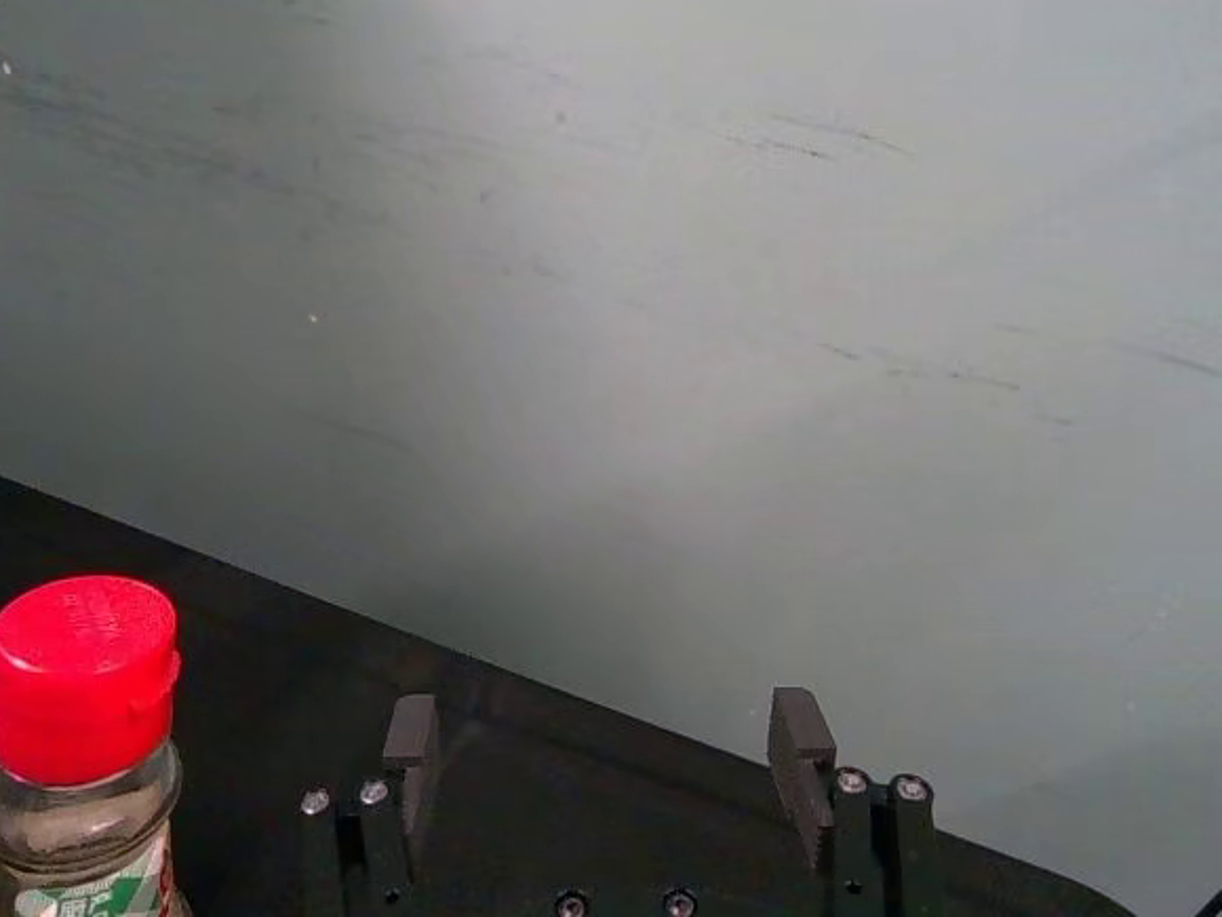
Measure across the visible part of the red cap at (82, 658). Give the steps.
Physical span ≈ 3.5 cm
Endpoints: (82, 576), (82, 783)
Span in the image = 783 - 576 = 207 px
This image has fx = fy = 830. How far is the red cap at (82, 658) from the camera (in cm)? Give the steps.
Depth = focal length · physical span / span in the image = 830 · 3.5 / 207 = 14.0 cm
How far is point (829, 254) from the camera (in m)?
0.584
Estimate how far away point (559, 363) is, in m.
0.663
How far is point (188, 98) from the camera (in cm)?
67.8
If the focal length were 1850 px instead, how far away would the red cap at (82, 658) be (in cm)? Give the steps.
Depth = focal length · physical span / span in the image = 1850 · 3.5 / 207 = 31.3 cm
